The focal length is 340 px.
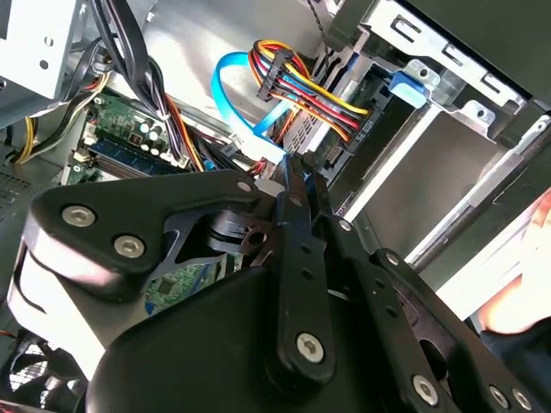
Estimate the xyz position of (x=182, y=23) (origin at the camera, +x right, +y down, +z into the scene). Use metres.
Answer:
(-0.075, -0.149, 0.278)

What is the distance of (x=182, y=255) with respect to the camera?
0.334 ft

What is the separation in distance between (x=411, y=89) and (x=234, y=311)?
126mm

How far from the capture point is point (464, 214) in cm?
17.5

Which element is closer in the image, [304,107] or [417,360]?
[417,360]

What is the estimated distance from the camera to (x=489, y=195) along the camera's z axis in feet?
0.551

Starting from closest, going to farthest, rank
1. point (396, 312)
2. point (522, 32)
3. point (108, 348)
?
point (108, 348) < point (396, 312) < point (522, 32)

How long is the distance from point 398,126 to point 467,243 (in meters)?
0.073

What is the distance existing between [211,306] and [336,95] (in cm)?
13.7

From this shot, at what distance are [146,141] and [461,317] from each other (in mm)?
456

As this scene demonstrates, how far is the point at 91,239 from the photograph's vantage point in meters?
0.067

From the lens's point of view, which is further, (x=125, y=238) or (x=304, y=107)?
(x=304, y=107)

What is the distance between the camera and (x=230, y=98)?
311mm

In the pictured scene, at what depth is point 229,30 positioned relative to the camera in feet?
0.925

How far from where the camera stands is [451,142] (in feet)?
0.749

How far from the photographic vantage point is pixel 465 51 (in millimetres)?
135

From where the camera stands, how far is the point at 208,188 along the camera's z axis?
0.103 meters

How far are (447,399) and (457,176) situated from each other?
17.3 cm

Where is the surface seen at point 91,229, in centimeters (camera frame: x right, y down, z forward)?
(-3.7, 0.5, 6.9)

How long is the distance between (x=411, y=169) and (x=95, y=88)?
0.256 metres

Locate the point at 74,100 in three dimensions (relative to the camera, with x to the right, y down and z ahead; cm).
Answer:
(-16.9, -8.8, 28.6)

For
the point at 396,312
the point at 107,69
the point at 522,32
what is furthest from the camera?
the point at 107,69

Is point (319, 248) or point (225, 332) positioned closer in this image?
point (225, 332)
